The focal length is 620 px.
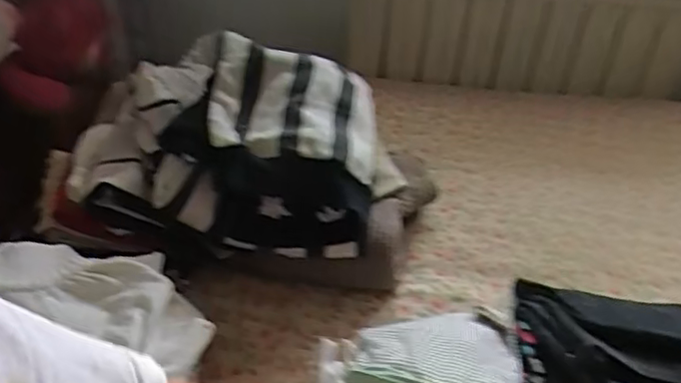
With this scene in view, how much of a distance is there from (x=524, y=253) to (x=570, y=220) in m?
0.104

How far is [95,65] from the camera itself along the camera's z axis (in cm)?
105.5

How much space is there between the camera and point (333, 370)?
2.045ft

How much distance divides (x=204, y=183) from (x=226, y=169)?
0.030 metres

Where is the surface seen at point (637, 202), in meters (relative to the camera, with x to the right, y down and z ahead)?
(0.476, 0.018, 0.988)

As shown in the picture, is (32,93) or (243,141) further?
(32,93)

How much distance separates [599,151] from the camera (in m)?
1.082

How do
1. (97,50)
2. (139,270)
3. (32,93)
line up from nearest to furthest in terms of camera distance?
1. (139,270)
2. (32,93)
3. (97,50)

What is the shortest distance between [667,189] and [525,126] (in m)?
0.252

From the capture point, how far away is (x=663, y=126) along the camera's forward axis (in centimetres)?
113.8

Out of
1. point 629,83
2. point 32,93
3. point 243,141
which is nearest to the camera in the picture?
point 243,141

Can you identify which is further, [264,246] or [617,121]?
[617,121]

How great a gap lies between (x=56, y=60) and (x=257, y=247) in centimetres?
56.1

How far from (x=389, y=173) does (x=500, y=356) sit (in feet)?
1.093

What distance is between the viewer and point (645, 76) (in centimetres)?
124.3

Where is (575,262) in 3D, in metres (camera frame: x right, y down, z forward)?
(0.341, 0.103, 0.894)

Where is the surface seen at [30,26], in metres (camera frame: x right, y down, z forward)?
(-0.517, -0.276, 1.028)

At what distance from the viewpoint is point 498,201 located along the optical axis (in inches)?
38.87

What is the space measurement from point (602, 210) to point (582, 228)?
0.063 metres

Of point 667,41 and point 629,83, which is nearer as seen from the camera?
point 667,41

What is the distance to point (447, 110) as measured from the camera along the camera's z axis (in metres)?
1.134

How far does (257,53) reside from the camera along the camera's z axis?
749mm

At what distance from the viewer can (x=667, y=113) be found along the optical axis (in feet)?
3.885
